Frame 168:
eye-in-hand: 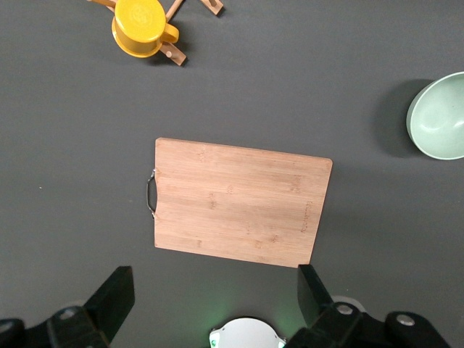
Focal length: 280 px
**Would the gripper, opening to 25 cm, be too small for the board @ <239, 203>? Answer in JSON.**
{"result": true}

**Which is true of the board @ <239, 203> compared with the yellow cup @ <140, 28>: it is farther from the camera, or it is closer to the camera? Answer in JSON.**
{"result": "farther"}

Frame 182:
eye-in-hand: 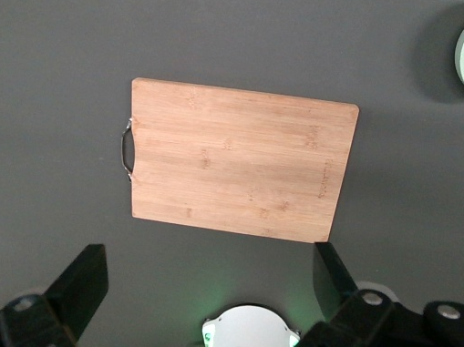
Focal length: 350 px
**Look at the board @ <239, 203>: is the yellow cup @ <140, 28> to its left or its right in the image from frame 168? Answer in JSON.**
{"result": "left"}

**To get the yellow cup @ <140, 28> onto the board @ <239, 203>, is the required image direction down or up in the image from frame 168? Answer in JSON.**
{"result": "down"}

